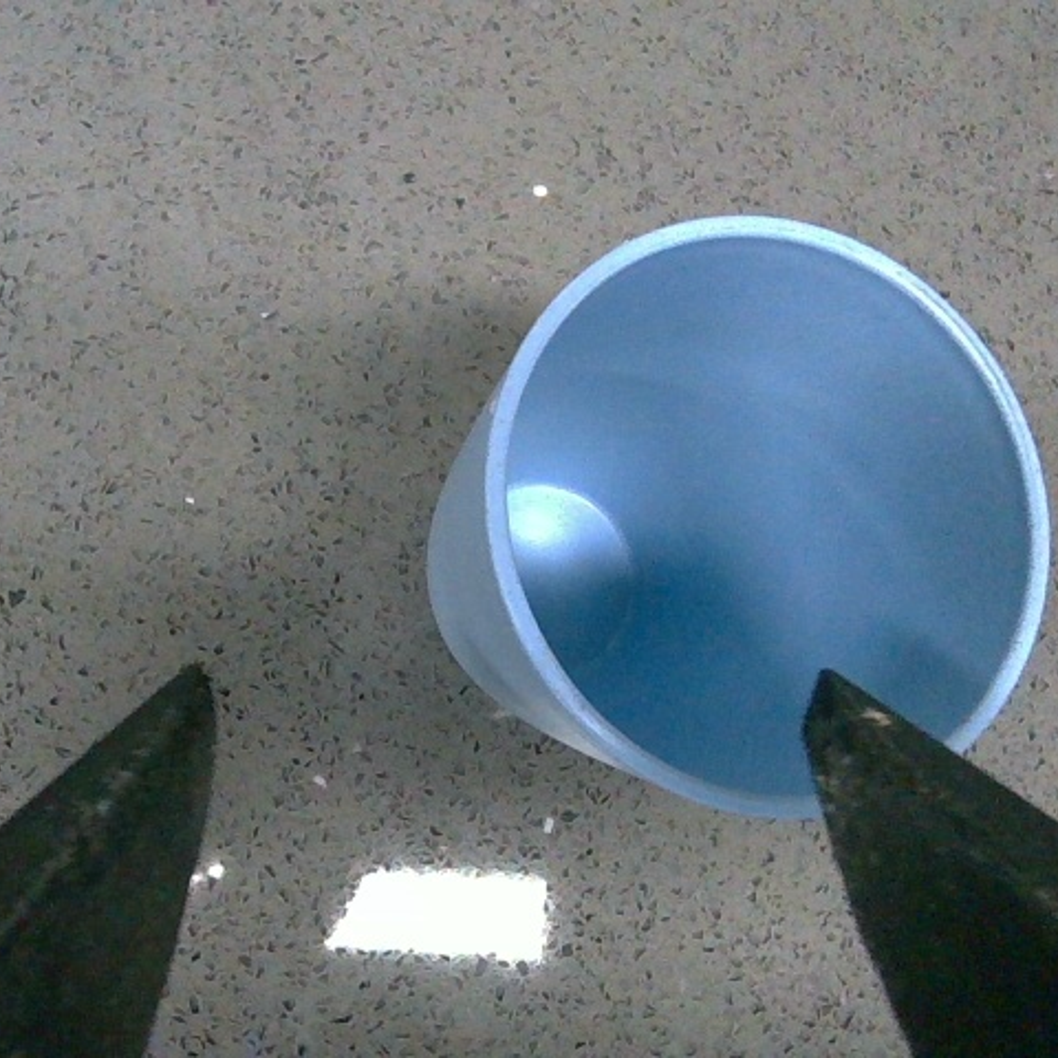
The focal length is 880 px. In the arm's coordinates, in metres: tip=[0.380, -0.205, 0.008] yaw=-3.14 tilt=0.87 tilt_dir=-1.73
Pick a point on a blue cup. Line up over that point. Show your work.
Blue cup: pixel (754, 508)
Going straight down, the gripper lands at: (510, 702)
Offset right in the image: about 0.062 m
Offset up in the image: about 0.046 m
Image right, in the arm's axes = (cos(yaw), sin(yaw)) = (cos(-3.14), sin(-3.14)) = (-1.000, -0.002)
Image up, in the arm's axes = (-sin(yaw), cos(yaw)) = (0.002, -1.000)
Move = offset right * image right + offset up * image up = 0.062 * (-1.000, -0.002) + 0.046 * (0.002, -1.000) = (-0.062, -0.046) m
New position = tip + move = (0.380, -0.205) + (-0.062, -0.046) = (0.318, -0.251) m
Length of the move = sqrt((-0.062)^2 + (-0.046)^2) = 0.077 m
Already lined up (within 0.02 m)? 0.077 >= 0.02, so no
